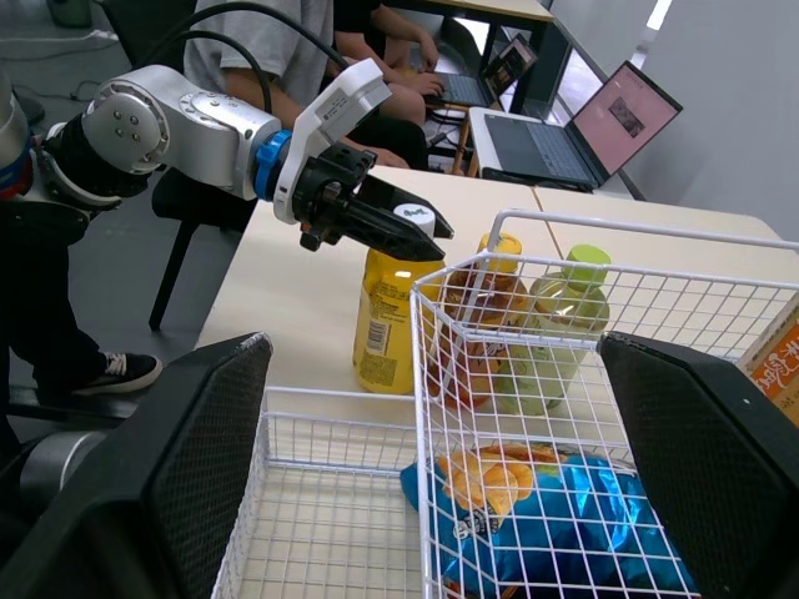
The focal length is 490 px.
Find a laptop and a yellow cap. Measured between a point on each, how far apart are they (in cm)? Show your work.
Laptop: at (578, 155), depth ≈ 107.9 cm
Yellow cap: at (508, 243), depth ≈ 34.7 cm
Difference in the image plane ≈ 42.7 cm
Depth difference = 107.9 - 34.7 = 73.2 cm
Total distance = sqrt(difference in the image plane^2 + depth difference^2) = sqrt(42.7^2 + 73.2^2) = 84.7 cm
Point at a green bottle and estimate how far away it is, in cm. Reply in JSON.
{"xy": [569, 302], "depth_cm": 36.0}
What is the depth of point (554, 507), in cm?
26.4
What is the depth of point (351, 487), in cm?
35.6
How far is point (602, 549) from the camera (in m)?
0.26
